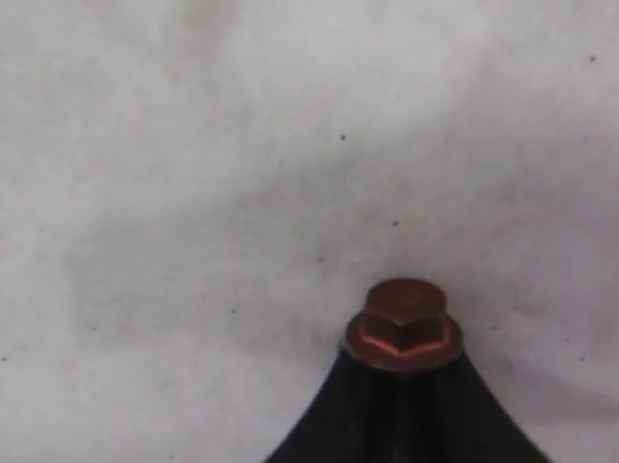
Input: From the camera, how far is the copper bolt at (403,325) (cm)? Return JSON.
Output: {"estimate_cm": 10.8}
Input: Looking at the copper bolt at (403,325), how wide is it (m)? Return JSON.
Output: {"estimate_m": 0.020}
